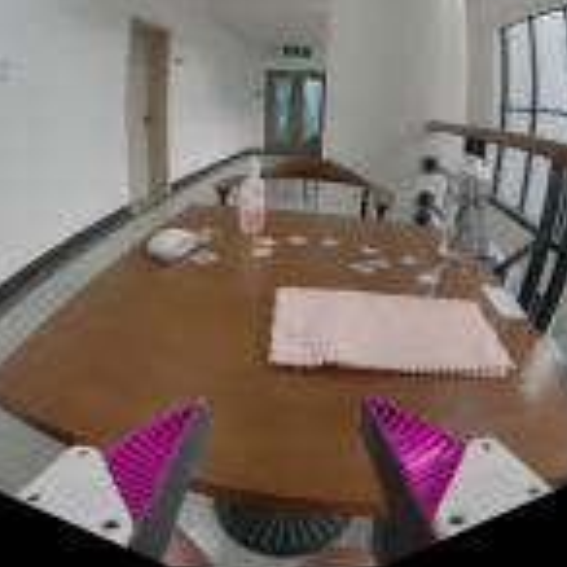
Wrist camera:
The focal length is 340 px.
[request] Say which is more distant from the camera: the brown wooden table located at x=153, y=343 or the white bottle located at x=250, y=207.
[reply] white bottle
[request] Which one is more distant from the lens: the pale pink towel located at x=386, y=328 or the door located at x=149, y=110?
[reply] door
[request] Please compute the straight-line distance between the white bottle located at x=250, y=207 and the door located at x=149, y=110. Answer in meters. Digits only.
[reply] 3.56
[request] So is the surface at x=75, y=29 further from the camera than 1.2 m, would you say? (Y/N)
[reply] Y
